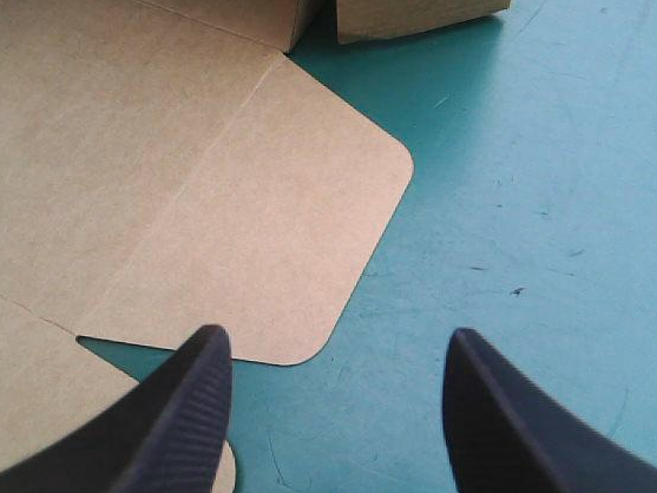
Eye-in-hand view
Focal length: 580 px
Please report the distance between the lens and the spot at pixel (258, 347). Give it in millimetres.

247 millimetres

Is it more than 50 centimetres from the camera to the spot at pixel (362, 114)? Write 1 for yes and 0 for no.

0

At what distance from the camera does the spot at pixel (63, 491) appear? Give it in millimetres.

66 millimetres

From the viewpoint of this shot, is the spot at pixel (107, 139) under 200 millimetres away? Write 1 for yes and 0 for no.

0

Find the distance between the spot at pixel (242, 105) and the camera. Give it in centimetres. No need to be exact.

30 centimetres

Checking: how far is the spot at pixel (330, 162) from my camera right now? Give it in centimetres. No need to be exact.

28 centimetres

